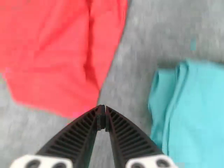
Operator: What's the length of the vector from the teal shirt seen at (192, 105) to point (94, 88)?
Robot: 13.1cm
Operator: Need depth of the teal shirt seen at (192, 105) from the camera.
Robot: 20.4cm
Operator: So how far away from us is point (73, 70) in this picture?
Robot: 21.0cm
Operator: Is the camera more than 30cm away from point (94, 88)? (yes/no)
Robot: no
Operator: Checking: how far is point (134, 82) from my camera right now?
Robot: 22.5cm
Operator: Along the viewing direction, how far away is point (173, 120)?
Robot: 20.2cm
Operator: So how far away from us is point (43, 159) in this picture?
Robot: 7.1cm
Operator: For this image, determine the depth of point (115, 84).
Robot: 22.2cm
